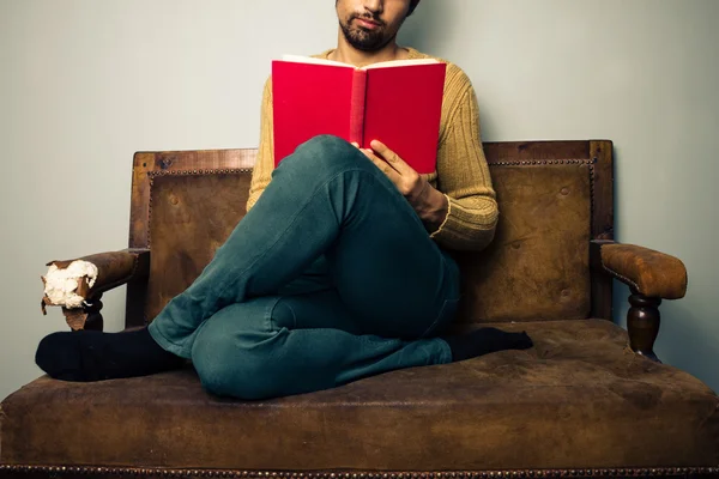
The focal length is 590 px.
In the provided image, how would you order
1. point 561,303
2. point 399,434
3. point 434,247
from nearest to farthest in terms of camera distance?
point 399,434 → point 434,247 → point 561,303

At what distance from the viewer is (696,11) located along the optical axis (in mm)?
1784

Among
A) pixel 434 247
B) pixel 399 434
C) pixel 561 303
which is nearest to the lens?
pixel 399 434

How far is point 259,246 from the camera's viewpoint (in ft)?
3.35

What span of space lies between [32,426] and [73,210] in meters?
1.04

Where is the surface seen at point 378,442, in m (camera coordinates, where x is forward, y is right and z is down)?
(0.99, 0.03, 0.34)

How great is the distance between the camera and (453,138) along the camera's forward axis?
1518 millimetres

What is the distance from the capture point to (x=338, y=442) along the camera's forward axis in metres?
0.99

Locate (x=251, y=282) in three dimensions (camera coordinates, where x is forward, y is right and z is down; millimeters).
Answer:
(1051, -193, 76)

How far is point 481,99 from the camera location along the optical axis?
1813mm

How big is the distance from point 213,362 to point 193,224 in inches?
29.4

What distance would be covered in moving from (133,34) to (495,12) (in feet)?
3.69

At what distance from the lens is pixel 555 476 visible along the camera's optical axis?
1.00 metres

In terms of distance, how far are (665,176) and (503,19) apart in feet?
2.26

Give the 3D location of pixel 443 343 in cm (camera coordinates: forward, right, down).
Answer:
(126, 18, 22)

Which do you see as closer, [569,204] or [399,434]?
[399,434]

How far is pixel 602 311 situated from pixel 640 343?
428 mm

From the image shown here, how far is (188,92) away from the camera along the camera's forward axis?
185cm

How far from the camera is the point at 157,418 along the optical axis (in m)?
1.01

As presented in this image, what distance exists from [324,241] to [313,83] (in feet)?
1.03

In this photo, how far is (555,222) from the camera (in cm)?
163

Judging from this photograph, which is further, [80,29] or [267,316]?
[80,29]

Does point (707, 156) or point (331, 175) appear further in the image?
point (707, 156)
